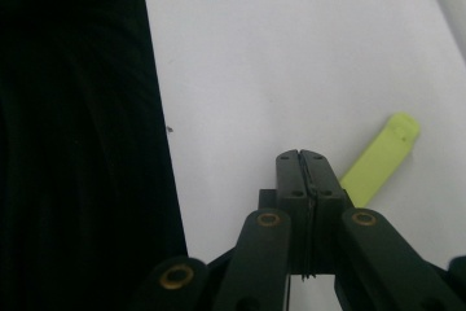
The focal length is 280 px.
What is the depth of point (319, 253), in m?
0.08
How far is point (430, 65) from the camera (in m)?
0.13
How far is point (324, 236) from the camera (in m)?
0.08
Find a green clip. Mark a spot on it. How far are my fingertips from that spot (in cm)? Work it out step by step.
Where the fingertips would meet: at (296, 171), depth: about 11.2 cm
Green clip: at (379, 160), depth: about 11.8 cm
Forward = object depth - fingertip depth = 11.8 - 11.2 = 0.6 cm
Right of the fingertips: about 3.5 cm
Down from the fingertips: about -0.5 cm
Straight-line distance = sqrt(forward^2 + right^2 + down^2) = sqrt(0.6^2 + 3.5^2 + (-0.5)^2) = 3.6 cm
